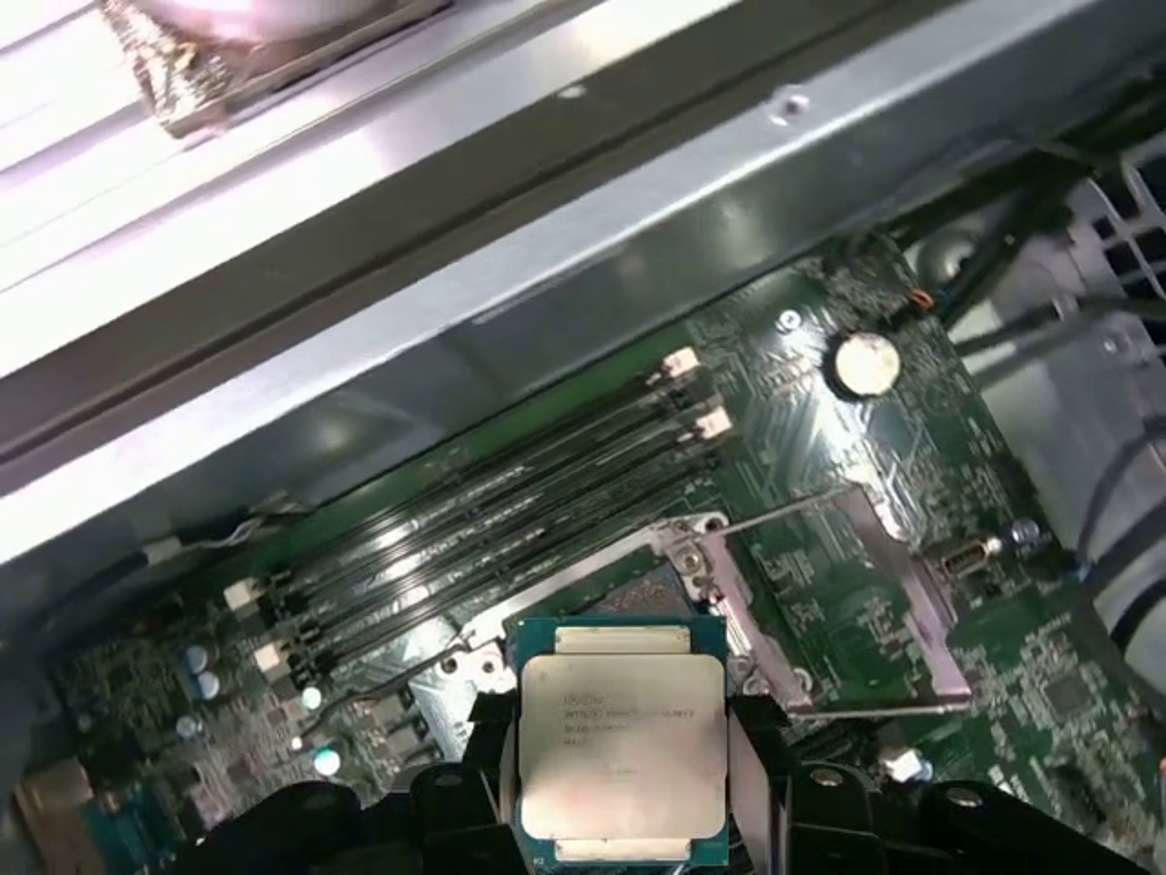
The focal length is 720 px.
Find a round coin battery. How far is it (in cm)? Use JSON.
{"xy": [864, 361], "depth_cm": 22.7}
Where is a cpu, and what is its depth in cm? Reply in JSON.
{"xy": [623, 757], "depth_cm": 14.5}
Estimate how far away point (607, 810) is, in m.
0.145
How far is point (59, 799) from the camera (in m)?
0.203
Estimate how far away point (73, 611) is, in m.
0.181
